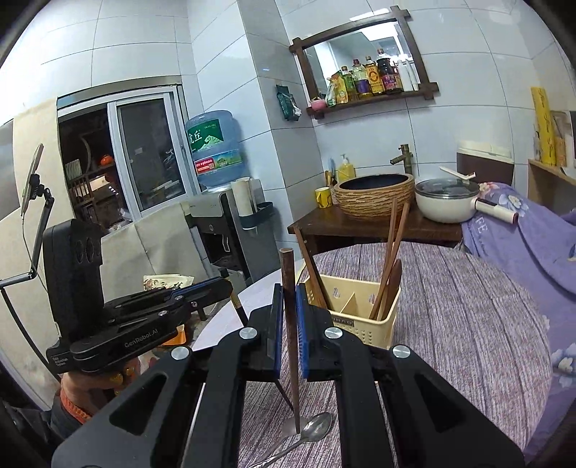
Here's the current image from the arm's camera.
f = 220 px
### Please estimate how far the spot at (261, 385) lies from the spot at (428, 77). Answer in cm.
Looks like 136.5 centimetres.

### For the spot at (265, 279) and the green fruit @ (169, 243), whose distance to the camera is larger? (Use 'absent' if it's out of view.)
absent

### Point to a brown wooden chopstick. (Use 'absent' if it's out of view.)
(289, 324)

### Is the spot at (164, 270) less than 47 centimetres from the camera? Reply YES or NO.
NO

### The tablecloth @ (468, 324) — depth (cm)? (Use 'absent' if it's out of view.)
It's roughly 28.7 centimetres from the lens.

